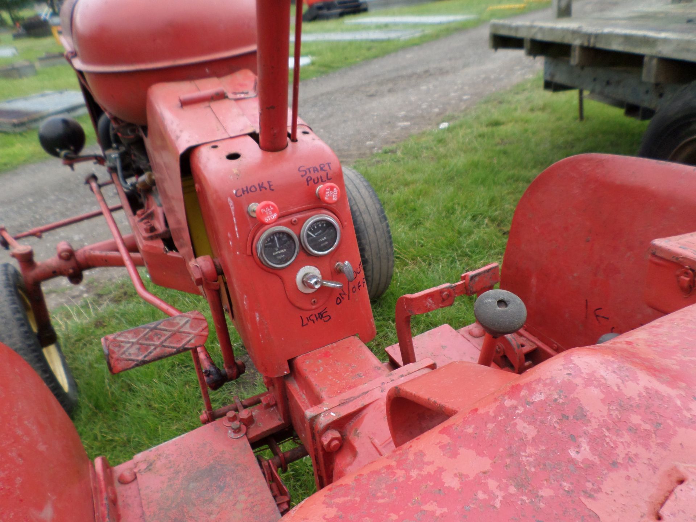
Please tell me the depth of the control lever at <497, 319> as seen from the camera. Measure in feet. -> 3.1
Is the surface at <436, 259> nearer the camera than the surface at <244, 4>, or is it the reverse? -> surface at <244, 4>
Find the distance between the red linkage bar at <141, 286> and the camera. Measure in feet. -> 4.4
Where along the depth axis is the surface at <178, 394>, counting from the camera? Measure in feet. -> 5.0
Guess how far the surface at <124, 352> is from the lens. Measure in feet. -> 3.5
how far the red linkage bar at <141, 286> from the control lever at <497, 319>
Measure in feet. -> 2.4
dist the surface at <178, 394> to the surface at <244, 4>? Measure in feet. -> 2.7
